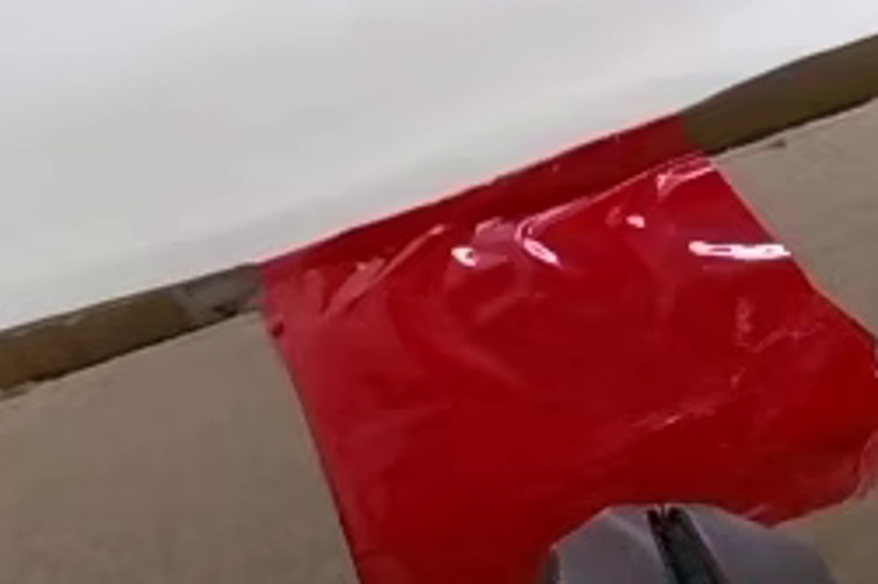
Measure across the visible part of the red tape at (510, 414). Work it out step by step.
Actual size ≈ 4.7 cm
Edges: (331, 484), (824, 294)
Apparent size = √((824 − 331)² + (484 − 294)²) = 528 px
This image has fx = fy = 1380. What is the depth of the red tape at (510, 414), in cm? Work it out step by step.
Distance = focal length × actual size ÷ apparent size = 1380 × 4.7 ÷ 528 = 12.3 cm
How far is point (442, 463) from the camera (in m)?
0.12
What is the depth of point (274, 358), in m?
0.12
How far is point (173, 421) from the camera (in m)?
0.12
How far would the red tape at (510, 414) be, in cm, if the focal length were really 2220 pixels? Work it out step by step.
Distance = focal length × actual size ÷ apparent size = 2220 × 4.7 ÷ 528 = 19.8 cm
